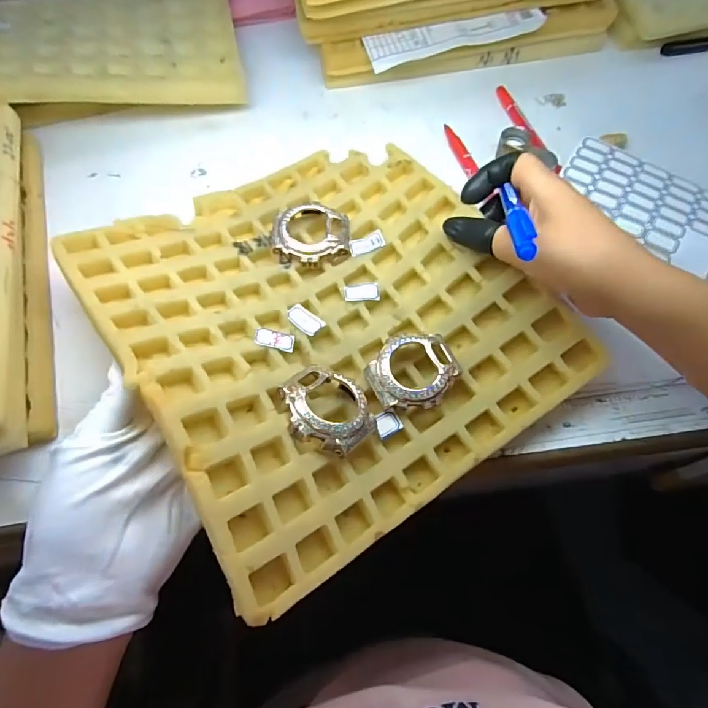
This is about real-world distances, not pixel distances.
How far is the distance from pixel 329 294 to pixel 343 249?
0.03 meters

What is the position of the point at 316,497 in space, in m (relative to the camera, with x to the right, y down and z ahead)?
(-0.020, 0.075, 0.244)

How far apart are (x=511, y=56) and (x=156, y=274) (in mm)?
371

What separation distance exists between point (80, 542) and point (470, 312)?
0.25 metres

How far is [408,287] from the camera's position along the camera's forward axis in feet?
1.05

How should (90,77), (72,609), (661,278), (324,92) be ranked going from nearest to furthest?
1. (72,609)
2. (661,278)
3. (90,77)
4. (324,92)

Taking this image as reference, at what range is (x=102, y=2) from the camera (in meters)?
0.40

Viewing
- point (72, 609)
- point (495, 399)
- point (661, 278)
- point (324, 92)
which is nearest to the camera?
point (72, 609)

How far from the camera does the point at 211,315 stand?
285 millimetres

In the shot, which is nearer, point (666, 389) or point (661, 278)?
point (661, 278)

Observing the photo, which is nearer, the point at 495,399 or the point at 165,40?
the point at 495,399

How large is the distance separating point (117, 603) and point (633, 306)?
298 mm

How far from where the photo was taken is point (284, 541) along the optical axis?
0.23 m

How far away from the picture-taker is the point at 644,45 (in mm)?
429

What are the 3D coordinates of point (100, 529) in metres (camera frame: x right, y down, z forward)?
(-0.119, 0.082, 0.220)

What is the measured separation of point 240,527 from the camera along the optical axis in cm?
23.0

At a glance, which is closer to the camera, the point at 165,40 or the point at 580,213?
the point at 580,213

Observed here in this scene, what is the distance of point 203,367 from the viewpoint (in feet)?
0.84

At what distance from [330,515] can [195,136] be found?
0.34 meters

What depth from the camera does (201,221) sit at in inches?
13.30

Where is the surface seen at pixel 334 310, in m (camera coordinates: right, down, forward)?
(-0.013, -0.029, 0.318)

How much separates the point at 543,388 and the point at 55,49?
0.44m

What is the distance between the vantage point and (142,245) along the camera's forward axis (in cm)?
31.0
